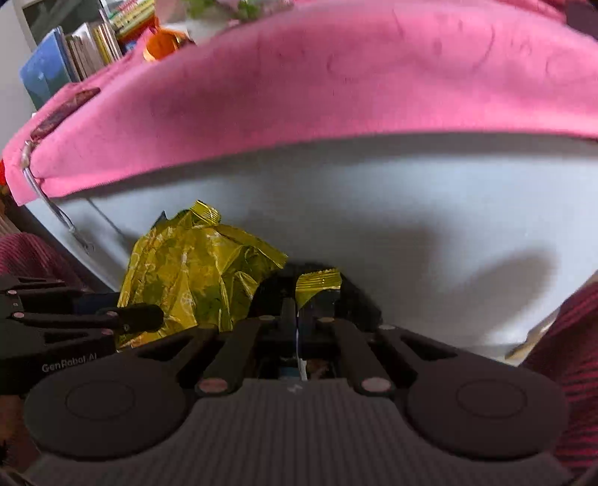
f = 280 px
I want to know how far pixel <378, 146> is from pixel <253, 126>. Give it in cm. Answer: About 10.5 cm, straight-line.
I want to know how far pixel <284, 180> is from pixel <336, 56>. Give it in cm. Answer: About 15.1 cm, straight-line.
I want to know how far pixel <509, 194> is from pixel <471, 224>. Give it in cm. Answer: About 5.5 cm, straight-line.
